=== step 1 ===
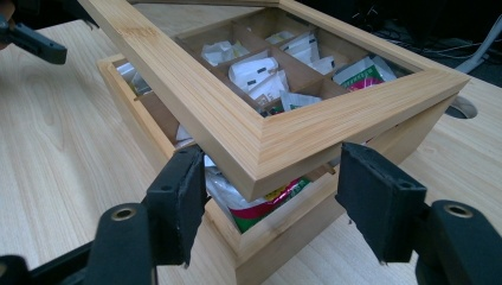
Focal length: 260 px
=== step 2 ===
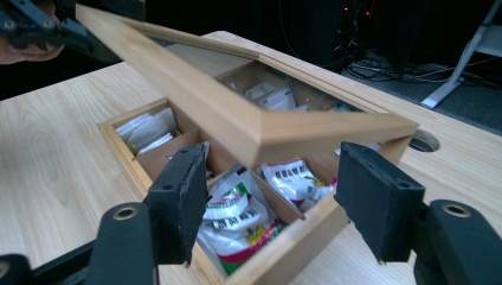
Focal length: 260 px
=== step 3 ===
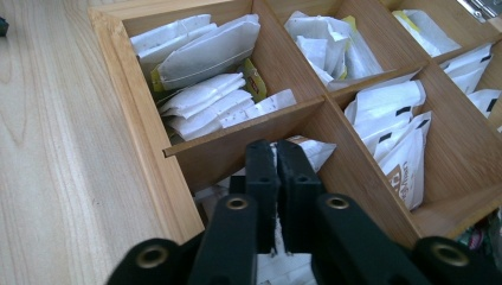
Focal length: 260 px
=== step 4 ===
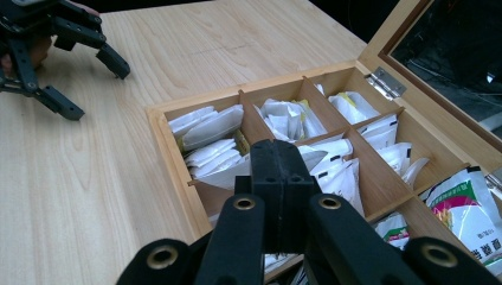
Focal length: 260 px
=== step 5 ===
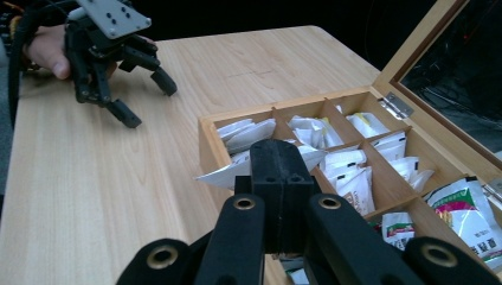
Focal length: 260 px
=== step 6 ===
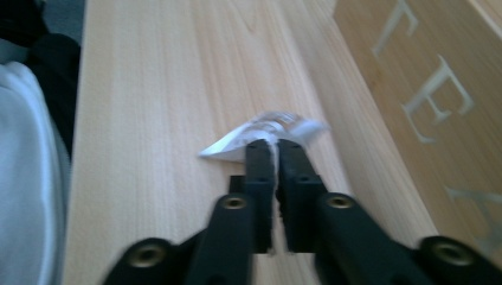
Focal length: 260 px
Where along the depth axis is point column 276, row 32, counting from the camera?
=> ~7.7 inches.
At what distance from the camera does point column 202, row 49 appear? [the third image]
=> ~4.9 inches.
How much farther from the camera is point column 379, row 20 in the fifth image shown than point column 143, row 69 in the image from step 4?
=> 40.9 inches.
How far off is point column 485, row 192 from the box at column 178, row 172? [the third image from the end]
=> ~9.2 inches.
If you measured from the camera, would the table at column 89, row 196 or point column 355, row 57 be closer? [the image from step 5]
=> The table at column 89, row 196.
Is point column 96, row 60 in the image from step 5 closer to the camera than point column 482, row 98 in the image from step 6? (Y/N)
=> N.
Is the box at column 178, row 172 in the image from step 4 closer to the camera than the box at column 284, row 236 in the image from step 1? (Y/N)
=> N.
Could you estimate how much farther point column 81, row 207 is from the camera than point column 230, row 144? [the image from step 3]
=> ~2.2 inches.
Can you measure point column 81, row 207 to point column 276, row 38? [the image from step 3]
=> ~5.6 inches.
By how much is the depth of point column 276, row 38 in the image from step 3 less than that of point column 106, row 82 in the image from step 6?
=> 1.7 inches.
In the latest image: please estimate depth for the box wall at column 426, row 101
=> ~4.9 inches.
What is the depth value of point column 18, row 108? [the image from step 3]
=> ~6.5 inches.
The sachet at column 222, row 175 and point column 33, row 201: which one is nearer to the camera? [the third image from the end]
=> The sachet at column 222, row 175.
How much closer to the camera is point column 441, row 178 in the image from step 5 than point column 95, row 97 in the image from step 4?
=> 1.6 inches.
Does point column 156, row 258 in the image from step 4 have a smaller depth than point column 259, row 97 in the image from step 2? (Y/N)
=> Y.
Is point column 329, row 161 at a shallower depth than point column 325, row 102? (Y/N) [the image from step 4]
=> Y.
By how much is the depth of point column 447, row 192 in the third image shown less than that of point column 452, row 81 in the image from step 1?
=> 2.4 inches.
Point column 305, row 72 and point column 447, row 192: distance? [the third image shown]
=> ~4.1 inches.
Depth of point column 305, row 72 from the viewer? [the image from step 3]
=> ~4.8 inches.
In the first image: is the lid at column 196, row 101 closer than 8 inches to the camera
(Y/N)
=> Y.
